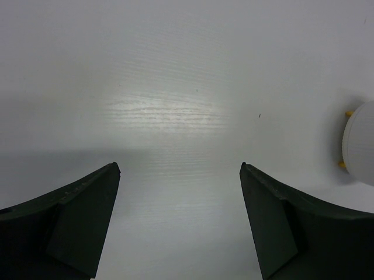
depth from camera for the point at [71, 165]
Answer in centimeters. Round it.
roughly 22 cm
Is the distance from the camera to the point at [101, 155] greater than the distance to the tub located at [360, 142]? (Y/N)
N
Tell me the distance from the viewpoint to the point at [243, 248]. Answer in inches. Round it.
roughly 13 in
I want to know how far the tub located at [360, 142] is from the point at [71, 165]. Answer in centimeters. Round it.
roughly 39 cm
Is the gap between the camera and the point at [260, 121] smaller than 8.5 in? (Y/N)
N
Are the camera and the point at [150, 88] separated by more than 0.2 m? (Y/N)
Y
